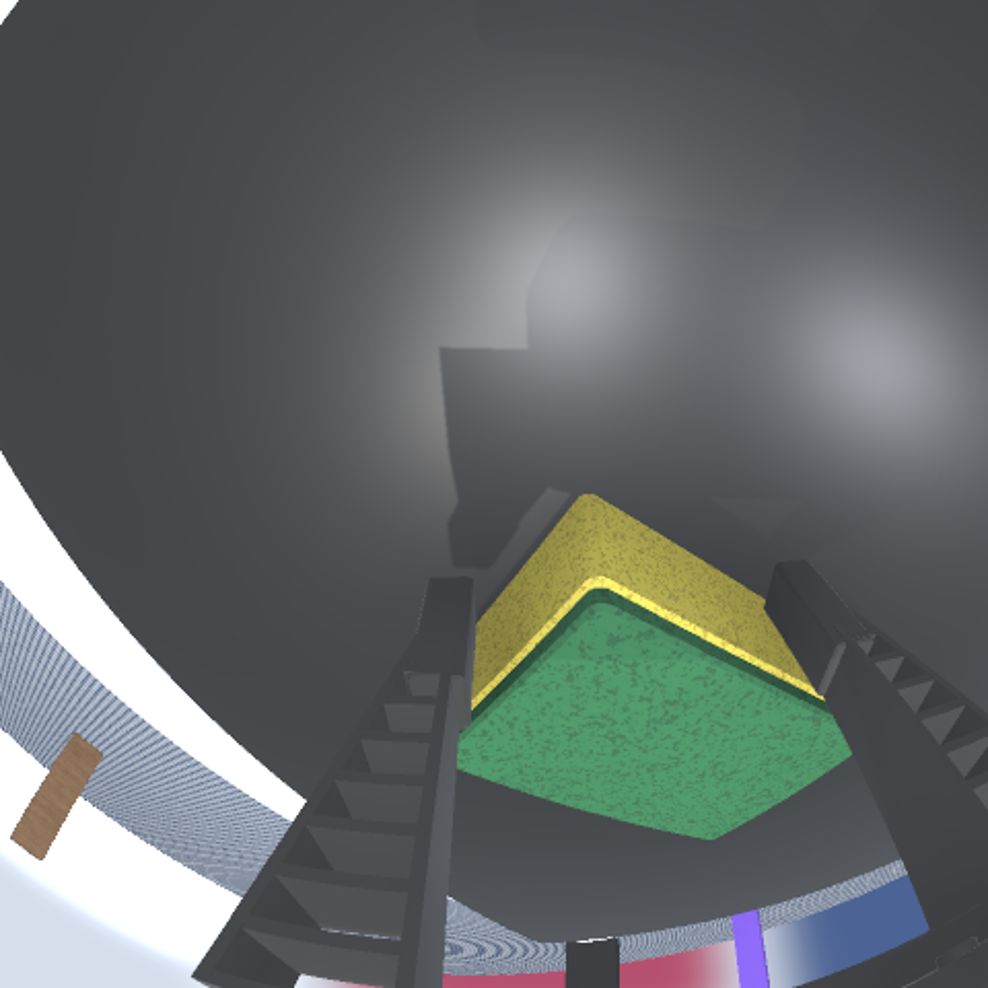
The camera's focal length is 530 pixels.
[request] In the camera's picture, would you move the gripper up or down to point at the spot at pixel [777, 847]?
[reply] down
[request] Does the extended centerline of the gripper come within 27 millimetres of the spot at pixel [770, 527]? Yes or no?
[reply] no
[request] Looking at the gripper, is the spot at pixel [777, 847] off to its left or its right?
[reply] right
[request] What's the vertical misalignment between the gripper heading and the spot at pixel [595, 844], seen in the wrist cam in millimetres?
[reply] down 170
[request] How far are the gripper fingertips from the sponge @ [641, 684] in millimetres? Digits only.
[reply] 27
